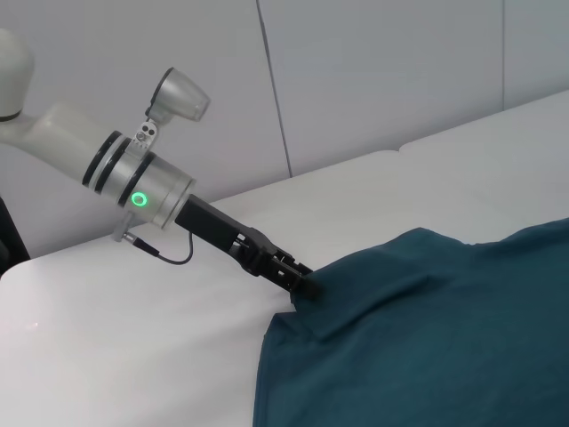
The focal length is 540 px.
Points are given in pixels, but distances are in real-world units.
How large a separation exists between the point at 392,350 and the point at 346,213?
0.845 ft

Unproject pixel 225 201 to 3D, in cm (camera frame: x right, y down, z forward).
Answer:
(-9.4, -1.9, 77.7)

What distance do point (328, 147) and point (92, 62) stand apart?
1.141ft

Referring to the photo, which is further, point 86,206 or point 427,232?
point 86,206

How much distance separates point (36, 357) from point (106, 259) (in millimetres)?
177

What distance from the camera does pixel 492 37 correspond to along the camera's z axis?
0.841 metres

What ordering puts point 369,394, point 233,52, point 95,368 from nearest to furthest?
1. point 369,394
2. point 95,368
3. point 233,52

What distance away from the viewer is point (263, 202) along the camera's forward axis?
0.755 m

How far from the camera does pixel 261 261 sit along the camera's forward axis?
48.5 centimetres

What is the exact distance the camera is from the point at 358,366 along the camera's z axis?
1.434 feet

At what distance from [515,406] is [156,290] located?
0.387m

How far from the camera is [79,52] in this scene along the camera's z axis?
0.644m

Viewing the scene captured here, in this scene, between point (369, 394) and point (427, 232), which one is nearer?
point (369, 394)

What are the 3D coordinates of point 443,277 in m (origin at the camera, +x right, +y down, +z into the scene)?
(0.144, 0.060, 0.509)

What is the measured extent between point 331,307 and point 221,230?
125 mm

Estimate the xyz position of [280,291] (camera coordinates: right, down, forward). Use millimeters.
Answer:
(-10, 80, 560)

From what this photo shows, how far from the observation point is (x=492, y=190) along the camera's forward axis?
25.87 inches

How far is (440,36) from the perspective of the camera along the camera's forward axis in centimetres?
80.8

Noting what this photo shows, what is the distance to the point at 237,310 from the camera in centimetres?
54.6

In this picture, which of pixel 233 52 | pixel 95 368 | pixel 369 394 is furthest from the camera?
pixel 233 52

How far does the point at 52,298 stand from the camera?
63.8 centimetres

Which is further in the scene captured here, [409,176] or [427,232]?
[409,176]

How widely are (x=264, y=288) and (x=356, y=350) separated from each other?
0.482 ft
